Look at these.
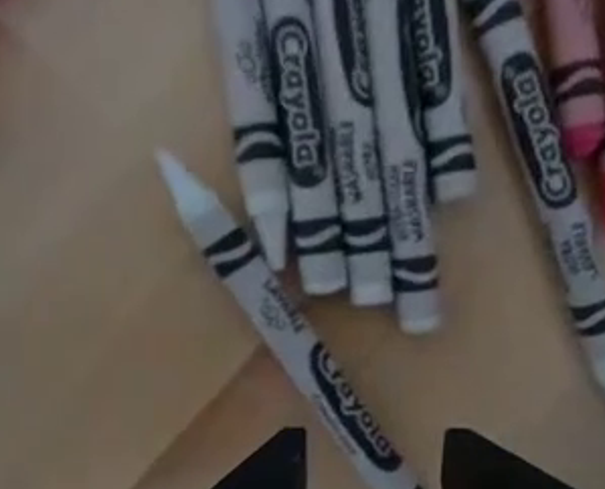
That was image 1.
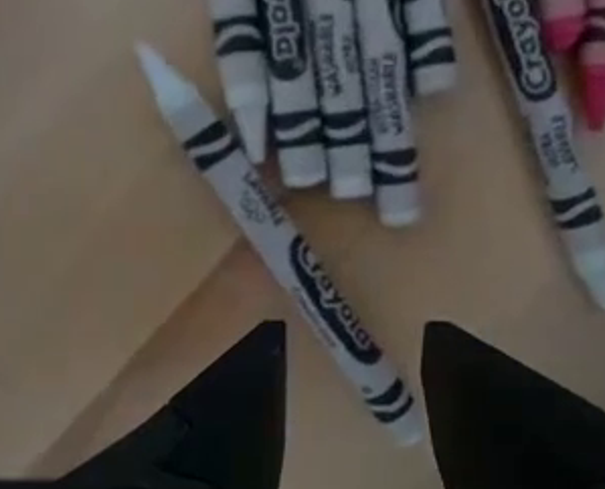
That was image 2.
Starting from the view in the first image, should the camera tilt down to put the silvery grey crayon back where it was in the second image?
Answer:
yes
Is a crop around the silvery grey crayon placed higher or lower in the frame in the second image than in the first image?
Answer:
higher
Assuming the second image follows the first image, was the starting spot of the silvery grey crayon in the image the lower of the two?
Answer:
yes
